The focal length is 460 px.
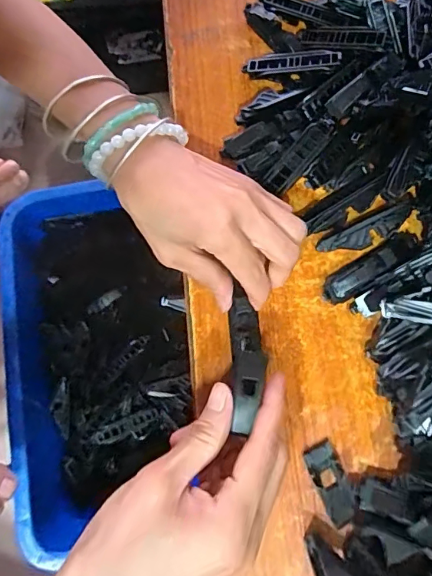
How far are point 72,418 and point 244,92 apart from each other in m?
0.489

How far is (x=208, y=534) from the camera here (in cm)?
23.9

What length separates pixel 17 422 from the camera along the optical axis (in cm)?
60.4

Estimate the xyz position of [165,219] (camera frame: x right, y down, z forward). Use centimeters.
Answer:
(-2.7, -4.1, 26.3)

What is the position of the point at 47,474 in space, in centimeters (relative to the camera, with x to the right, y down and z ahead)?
(-18.9, 19.9, 66.7)

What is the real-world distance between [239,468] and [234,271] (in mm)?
95

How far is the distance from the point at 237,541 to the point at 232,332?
11.1cm

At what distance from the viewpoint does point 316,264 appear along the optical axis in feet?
1.070

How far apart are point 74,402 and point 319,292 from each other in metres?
0.449

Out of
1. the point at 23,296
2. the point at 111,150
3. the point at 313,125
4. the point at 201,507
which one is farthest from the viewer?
the point at 23,296

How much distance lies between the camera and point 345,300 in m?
0.315

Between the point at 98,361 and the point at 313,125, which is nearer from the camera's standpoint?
the point at 313,125

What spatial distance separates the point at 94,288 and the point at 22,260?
0.099 m

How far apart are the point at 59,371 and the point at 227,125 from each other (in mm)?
449

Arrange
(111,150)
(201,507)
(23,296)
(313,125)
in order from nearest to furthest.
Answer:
1. (201,507)
2. (111,150)
3. (313,125)
4. (23,296)

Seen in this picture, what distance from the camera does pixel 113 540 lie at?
0.247 m

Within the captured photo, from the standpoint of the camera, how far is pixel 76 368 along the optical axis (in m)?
0.678

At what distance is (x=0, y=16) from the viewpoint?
0.276m

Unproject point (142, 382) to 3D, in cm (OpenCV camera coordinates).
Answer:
(-8.8, 10.7, 68.0)

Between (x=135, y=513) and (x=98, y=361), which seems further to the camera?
(x=98, y=361)

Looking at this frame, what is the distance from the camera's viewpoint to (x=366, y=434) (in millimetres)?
314

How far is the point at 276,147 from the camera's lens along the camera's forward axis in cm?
31.6

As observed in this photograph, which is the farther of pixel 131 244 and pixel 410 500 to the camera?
pixel 131 244
